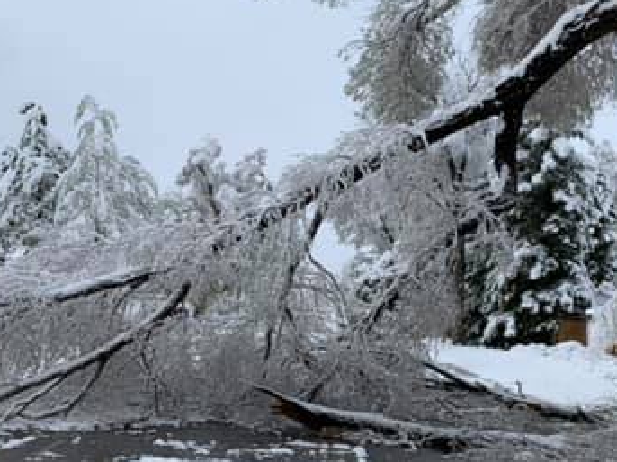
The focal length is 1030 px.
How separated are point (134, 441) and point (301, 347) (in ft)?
8.31

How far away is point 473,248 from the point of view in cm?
1417

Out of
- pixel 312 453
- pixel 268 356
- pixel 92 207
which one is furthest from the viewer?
pixel 92 207

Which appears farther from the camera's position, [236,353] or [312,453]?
[236,353]

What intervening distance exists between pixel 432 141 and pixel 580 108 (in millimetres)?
5085

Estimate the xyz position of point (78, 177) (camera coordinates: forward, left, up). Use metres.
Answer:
(34.60, 7.81, 1.83)

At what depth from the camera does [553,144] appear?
118 feet

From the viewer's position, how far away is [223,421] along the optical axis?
12.2 m

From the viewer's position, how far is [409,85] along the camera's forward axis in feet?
50.5

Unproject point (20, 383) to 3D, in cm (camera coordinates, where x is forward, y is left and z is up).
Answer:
(1150, 325, -173)

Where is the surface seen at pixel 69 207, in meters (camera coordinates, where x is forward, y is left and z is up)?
(33.44, 7.85, 0.76)

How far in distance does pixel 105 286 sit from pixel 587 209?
1129 inches

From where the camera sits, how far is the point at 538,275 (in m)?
36.2

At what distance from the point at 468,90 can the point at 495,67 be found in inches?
45.6

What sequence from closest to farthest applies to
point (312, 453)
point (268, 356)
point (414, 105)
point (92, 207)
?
1. point (312, 453)
2. point (268, 356)
3. point (414, 105)
4. point (92, 207)

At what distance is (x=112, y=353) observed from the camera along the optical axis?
1140 centimetres

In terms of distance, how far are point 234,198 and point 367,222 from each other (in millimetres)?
1716

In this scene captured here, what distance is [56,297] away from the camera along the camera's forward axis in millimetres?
11204

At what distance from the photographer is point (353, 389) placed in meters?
12.2

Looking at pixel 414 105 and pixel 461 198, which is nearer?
pixel 461 198

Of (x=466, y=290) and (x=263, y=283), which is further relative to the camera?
(x=466, y=290)

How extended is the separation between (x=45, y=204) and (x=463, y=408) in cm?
2571

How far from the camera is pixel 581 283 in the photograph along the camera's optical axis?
1416 inches
